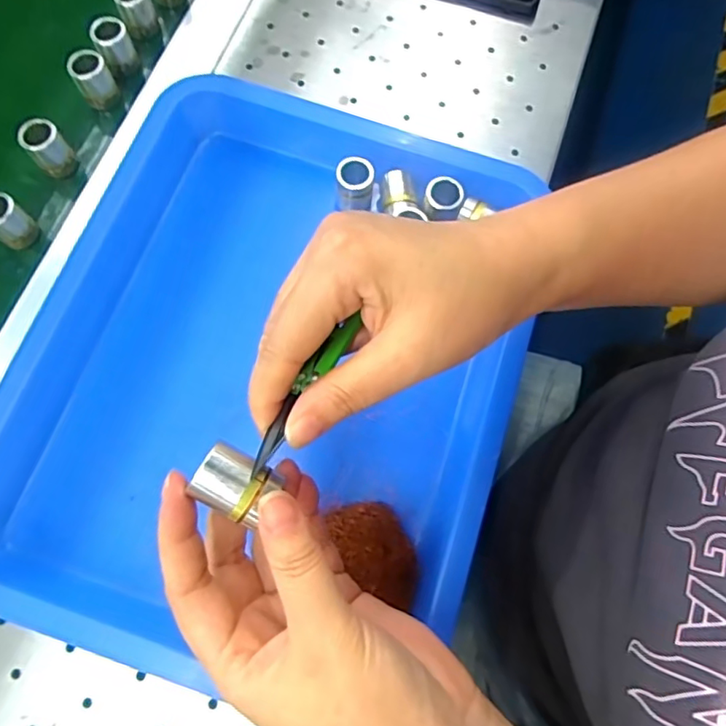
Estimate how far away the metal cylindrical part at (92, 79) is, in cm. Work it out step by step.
Opposite edges: (75, 51), (109, 106)
True size ≈ 4.4 cm
Size in pixels = sqrt((109 - 75)^2 + (106 - 51)^2) = 65 px
Focal length ≈ 570 px
Depth = focal length * true size / size in pixels = 570 * 4.4 / 65 = 38.6 cm
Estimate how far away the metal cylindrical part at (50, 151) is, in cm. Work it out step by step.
Opposite edges: (24, 121), (71, 174)
True size ≈ 4.6 cm
Size in pixels = sqrt((71 - 24)^2 + (174 - 121)^2) = 71 px
Depth = focal length * true size / size in pixels = 570 * 4.6 / 71 = 36.9 cm
